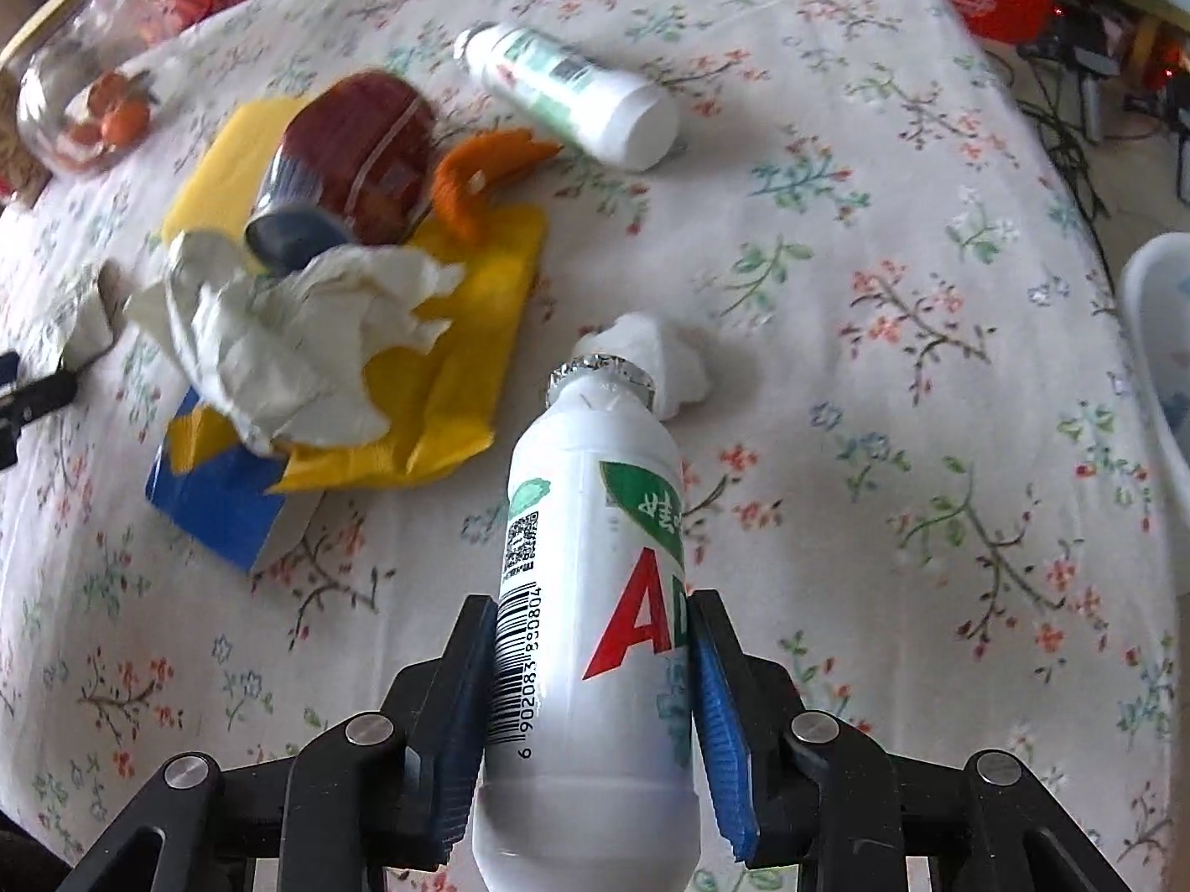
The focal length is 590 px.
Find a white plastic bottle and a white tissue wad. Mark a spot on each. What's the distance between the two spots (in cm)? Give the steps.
White plastic bottle: at (584, 803), depth ≈ 7.6 cm
White tissue wad: at (650, 341), depth ≈ 15.8 cm
Offset across the image ≈ 8.3 cm
Depth offset = 15.8 − 7.6 = 8.2 cm
Total distance = √(offset across the image² + depth offset²) = √(8.3² + 8.2²) = 11.7 cm
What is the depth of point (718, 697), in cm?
8.3
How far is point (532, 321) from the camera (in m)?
0.181
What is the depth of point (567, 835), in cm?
7.3
